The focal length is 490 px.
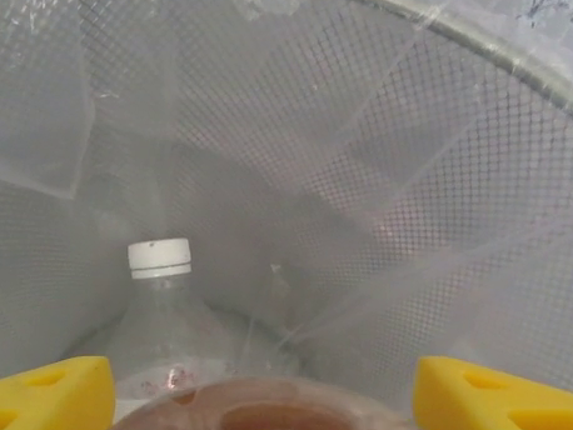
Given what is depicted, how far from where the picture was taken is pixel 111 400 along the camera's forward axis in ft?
0.305

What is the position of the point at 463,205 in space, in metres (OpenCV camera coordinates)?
(0.069, -0.004, 0.195)

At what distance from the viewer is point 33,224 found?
0.602ft

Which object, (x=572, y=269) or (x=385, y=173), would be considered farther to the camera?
(x=385, y=173)

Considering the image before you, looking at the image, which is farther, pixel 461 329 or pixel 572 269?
pixel 461 329

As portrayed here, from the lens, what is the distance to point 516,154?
0.564 ft

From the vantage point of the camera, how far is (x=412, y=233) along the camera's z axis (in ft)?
0.725

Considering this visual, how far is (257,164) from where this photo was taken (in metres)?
0.226

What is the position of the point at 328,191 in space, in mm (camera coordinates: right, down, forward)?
(20, -11, 234)

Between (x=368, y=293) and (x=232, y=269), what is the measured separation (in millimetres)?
81

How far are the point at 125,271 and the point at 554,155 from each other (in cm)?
20.7

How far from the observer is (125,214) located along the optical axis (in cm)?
22.5

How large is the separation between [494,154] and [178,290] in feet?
0.540

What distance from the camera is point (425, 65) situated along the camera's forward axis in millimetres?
171

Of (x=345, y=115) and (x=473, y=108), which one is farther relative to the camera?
(x=345, y=115)

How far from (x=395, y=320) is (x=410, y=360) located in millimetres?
19

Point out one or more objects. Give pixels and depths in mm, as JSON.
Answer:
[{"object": "bin", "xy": [375, 5], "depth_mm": 161}]

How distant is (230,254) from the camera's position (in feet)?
0.910
